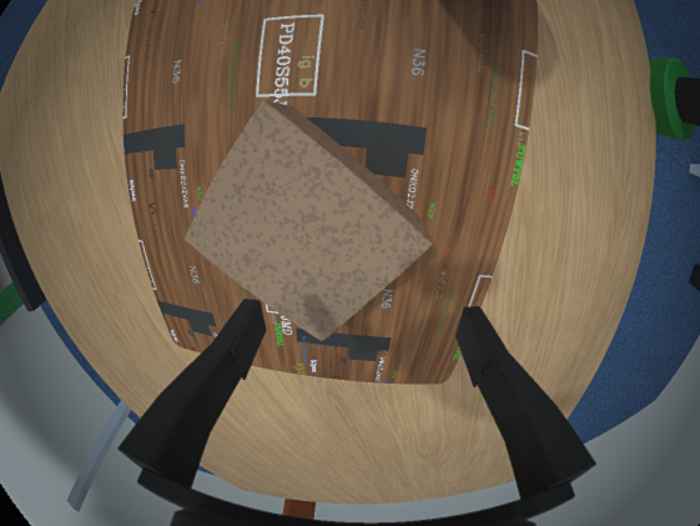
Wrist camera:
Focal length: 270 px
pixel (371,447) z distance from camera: 384 millimetres.
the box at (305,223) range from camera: 142 millimetres.
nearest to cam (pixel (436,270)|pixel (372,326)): Pixel (436,270).
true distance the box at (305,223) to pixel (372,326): 133 millimetres.
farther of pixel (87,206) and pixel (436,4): Pixel (87,206).
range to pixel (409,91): 145 millimetres.
